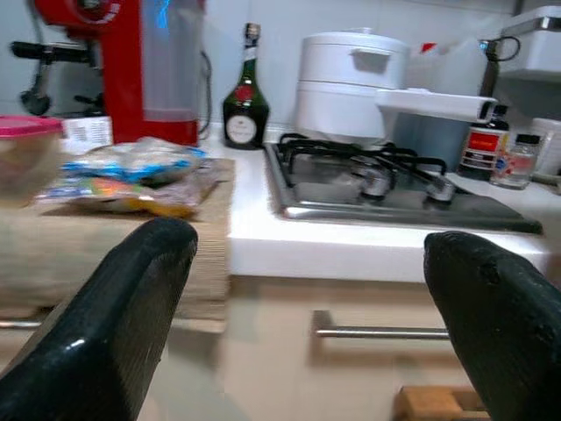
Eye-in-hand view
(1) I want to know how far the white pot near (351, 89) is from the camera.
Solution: 56.4 centimetres
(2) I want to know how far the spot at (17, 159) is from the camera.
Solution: 28.5 centimetres
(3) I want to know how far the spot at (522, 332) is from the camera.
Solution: 6.3 centimetres
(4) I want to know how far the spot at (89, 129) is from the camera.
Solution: 57.7 centimetres
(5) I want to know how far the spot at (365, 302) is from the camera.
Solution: 32.8 centimetres
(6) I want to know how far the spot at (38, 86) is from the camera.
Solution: 60.7 centimetres
